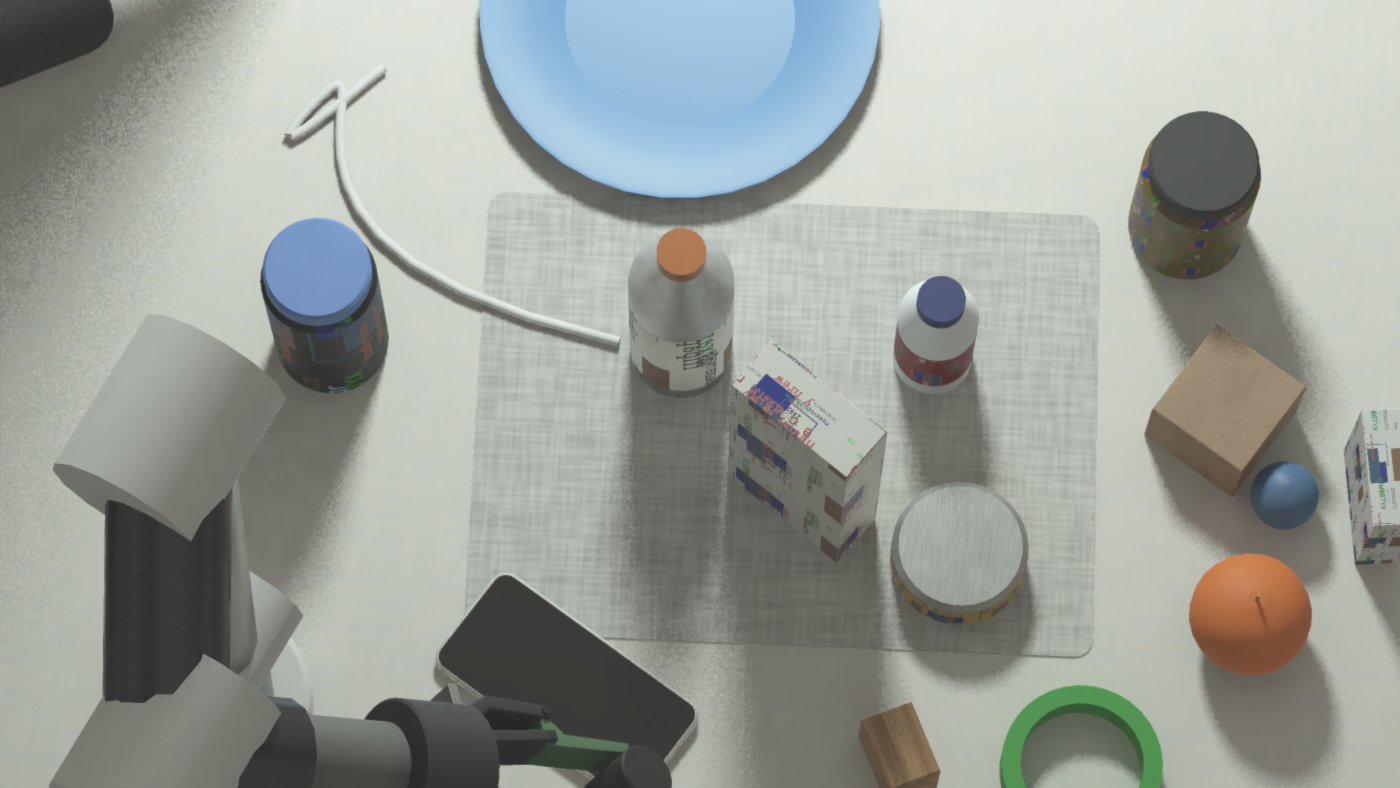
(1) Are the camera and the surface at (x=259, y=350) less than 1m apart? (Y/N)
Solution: N
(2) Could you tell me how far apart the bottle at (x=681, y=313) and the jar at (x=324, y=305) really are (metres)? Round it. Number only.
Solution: 0.2
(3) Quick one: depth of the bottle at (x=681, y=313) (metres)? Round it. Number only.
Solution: 2.8
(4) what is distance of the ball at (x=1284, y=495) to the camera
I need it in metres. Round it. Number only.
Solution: 2.9
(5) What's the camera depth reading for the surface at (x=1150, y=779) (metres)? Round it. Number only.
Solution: 2.9
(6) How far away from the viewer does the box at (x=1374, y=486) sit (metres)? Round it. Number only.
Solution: 2.9
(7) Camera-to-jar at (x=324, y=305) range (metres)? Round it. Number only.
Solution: 2.8
